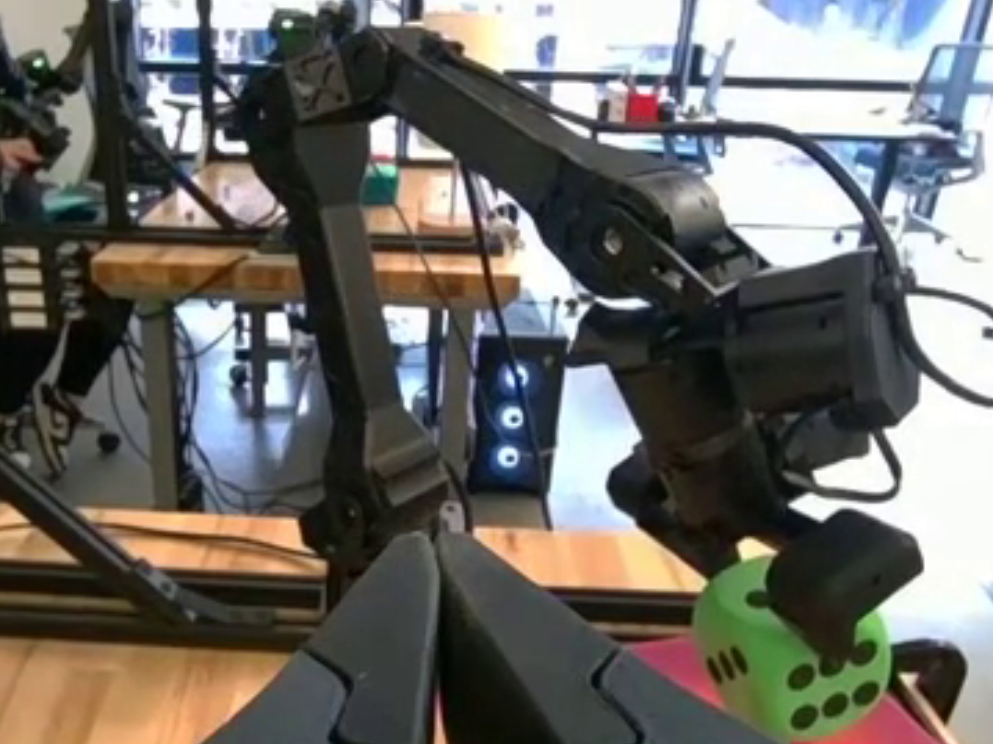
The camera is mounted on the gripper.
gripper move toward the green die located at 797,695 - Right 20.3 cm / down 22.1 cm / forward 27.1 cm.
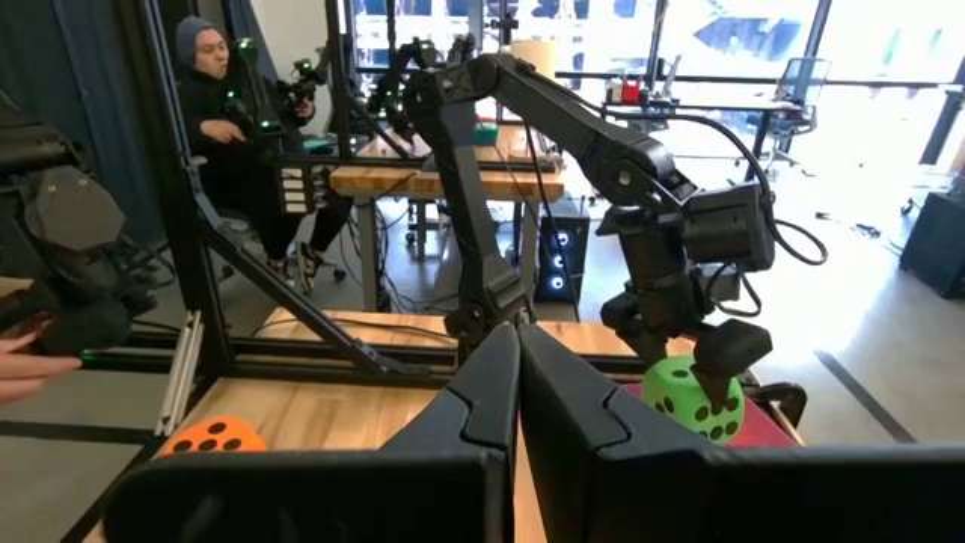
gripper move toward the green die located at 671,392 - Right 17.1 cm / down 21.7 cm / forward 29.5 cm.
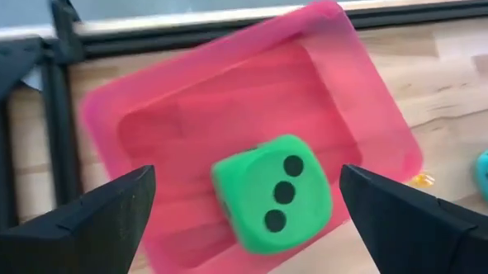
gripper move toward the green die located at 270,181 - Right 2.3 cm / down 5.1 cm / forward 7.8 cm.
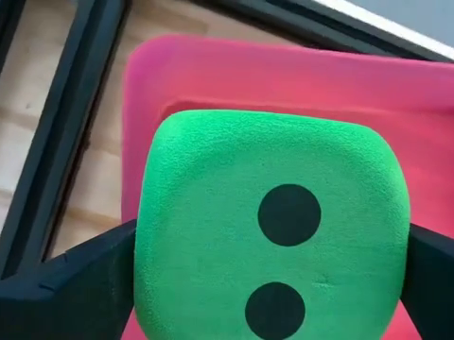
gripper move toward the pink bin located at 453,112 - Right 14.5 cm / up 2.1 cm / forward 12.4 cm.
